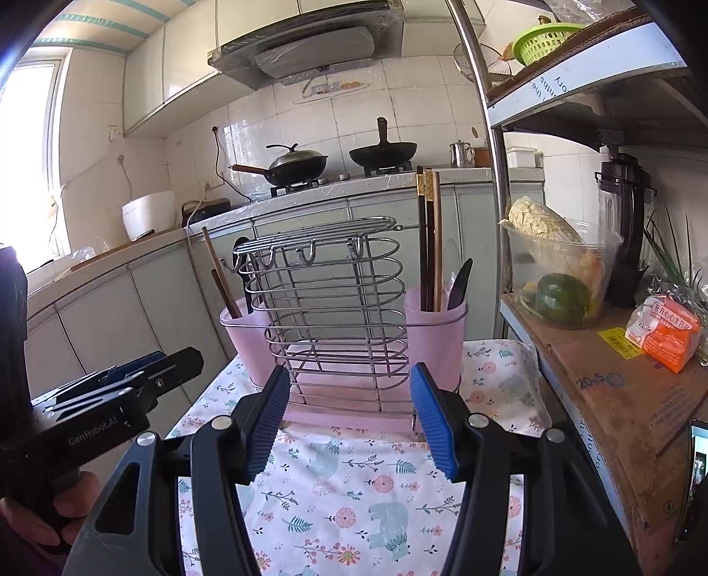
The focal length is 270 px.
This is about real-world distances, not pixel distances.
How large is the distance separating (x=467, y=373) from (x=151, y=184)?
2.02m

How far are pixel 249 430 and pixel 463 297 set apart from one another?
208mm

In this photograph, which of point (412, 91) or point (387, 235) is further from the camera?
point (412, 91)

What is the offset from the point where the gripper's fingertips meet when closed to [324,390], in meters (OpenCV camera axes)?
(-0.039, 0.083, 0.222)

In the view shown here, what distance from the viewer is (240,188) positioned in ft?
4.94

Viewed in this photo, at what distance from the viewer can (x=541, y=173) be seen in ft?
2.52

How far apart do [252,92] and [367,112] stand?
749 millimetres

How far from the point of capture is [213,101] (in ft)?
3.84

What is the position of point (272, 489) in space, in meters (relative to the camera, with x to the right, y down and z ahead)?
(-0.091, 0.212, 0.245)

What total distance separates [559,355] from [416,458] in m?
0.25

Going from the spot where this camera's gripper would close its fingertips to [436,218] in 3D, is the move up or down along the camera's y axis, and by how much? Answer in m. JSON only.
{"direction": "up", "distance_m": 0.117}

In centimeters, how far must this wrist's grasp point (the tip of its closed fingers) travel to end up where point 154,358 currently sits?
15.3

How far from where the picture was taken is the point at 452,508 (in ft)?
0.62

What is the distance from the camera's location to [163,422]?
821 mm

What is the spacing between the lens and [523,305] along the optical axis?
43.1 cm

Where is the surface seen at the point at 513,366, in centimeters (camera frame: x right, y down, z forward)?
(22.8, 9.3, 33.1)

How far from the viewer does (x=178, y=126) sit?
51.34 inches

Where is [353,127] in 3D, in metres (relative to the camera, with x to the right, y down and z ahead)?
(0.003, -0.967, 1.300)

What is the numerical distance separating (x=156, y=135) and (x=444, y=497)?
224.1 centimetres

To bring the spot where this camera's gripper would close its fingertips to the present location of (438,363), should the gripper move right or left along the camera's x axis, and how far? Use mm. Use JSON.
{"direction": "right", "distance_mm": 80}

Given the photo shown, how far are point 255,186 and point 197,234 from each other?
1.978 ft

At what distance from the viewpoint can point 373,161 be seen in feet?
3.56

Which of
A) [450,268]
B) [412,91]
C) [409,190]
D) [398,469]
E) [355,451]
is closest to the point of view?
[398,469]

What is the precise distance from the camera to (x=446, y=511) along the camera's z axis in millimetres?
189

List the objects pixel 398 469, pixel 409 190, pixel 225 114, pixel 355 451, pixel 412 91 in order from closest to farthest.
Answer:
pixel 398 469 < pixel 355 451 < pixel 409 190 < pixel 412 91 < pixel 225 114

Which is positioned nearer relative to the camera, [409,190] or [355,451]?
[355,451]
